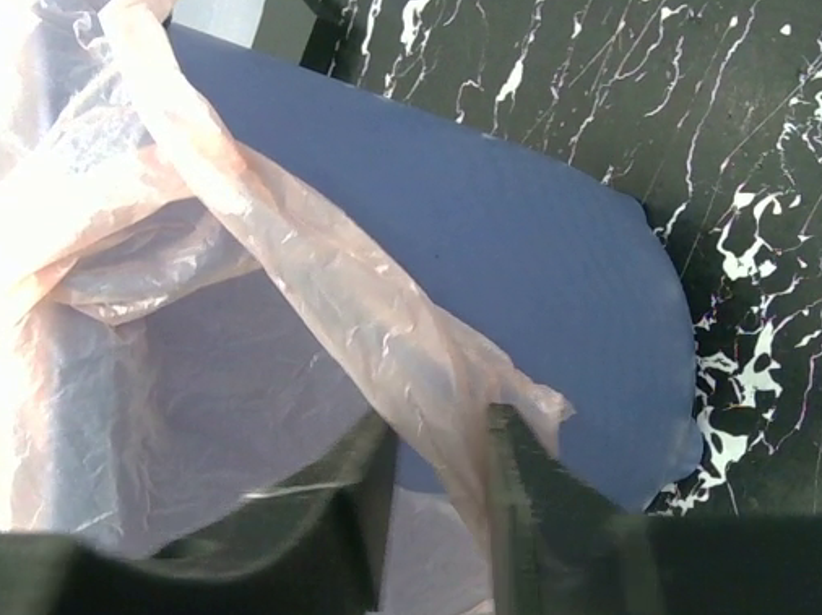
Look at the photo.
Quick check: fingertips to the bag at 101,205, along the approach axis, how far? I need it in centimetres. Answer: 1.9 cm
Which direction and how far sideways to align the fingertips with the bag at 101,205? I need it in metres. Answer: Left by 0.060 m
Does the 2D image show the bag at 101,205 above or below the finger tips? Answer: Above
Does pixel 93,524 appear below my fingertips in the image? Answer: Yes
